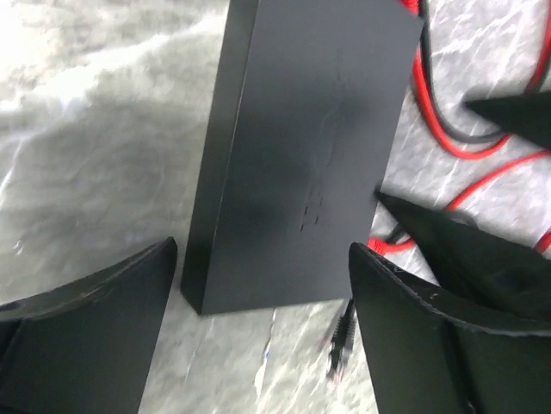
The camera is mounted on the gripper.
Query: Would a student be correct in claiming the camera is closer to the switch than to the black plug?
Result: yes
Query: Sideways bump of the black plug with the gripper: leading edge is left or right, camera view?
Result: right
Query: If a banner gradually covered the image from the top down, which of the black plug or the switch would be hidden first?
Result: the switch
